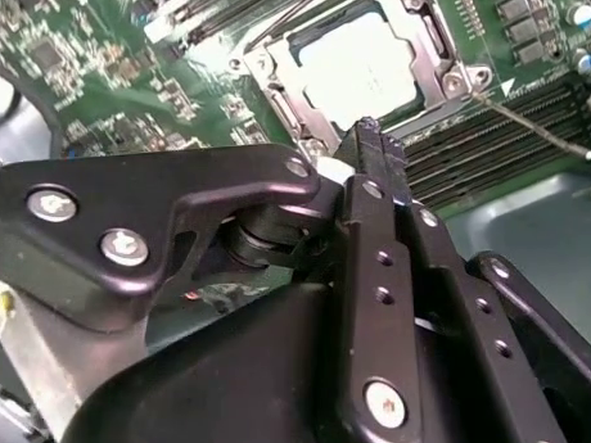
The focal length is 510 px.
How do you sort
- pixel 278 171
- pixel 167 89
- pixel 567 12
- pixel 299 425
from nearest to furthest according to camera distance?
pixel 299 425 < pixel 278 171 < pixel 567 12 < pixel 167 89

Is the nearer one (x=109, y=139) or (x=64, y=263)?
(x=64, y=263)

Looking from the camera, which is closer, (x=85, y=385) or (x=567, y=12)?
(x=85, y=385)

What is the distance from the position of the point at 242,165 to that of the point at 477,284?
0.05 m

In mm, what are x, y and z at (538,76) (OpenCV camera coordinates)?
(107, -64, 214)

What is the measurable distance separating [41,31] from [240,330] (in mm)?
210

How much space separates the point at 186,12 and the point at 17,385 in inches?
6.68

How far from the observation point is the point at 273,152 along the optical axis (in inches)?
4.39

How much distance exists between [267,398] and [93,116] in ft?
0.71

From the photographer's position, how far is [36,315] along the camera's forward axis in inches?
2.80

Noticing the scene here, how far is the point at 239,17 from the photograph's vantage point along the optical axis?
211 mm

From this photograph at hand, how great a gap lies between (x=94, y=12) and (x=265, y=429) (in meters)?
0.21

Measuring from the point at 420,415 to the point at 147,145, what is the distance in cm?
21.8

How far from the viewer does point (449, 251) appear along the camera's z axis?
112mm

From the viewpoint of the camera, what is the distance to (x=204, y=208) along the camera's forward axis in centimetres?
9.2

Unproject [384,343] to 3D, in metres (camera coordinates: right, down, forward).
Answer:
(0.013, 0.017, 0.072)

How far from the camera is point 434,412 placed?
74 millimetres

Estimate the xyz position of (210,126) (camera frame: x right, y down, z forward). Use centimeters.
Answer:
(-4.0, -4.5, 24.4)

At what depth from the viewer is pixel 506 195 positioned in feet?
0.81

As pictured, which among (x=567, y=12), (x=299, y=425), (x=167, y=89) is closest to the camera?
(x=299, y=425)

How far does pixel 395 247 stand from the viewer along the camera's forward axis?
0.318 feet

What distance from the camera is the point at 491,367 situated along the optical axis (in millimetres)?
76
